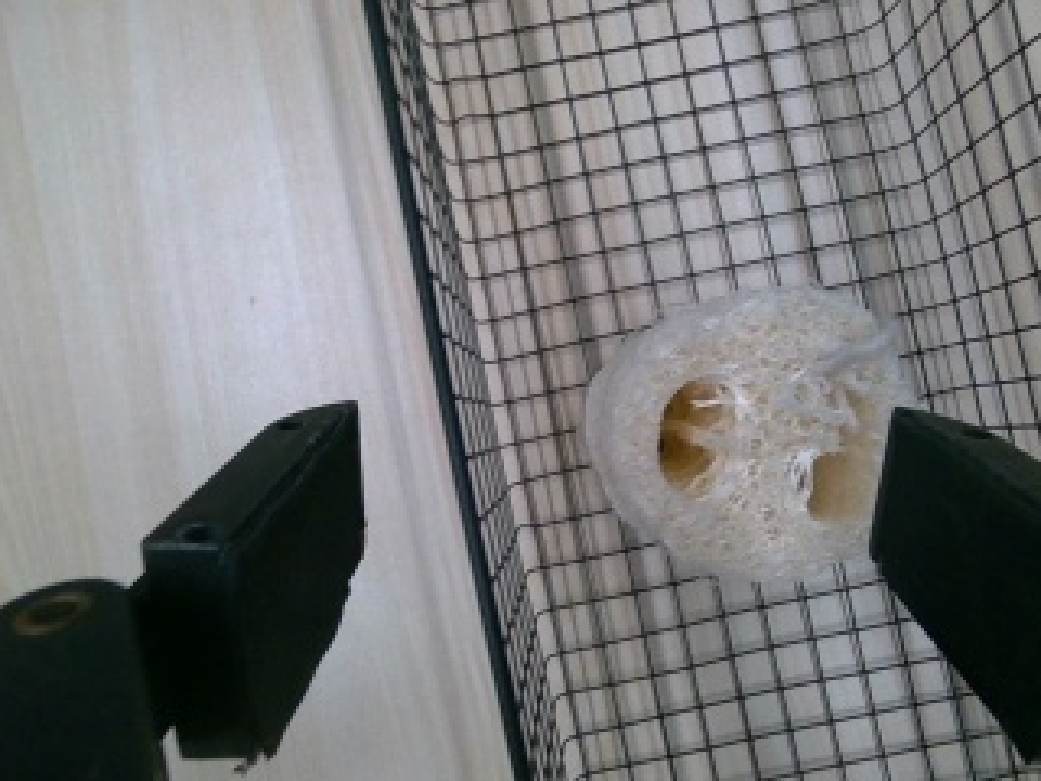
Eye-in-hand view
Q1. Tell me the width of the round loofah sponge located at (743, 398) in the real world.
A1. 2.5 inches

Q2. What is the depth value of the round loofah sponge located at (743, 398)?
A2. 5.6 inches

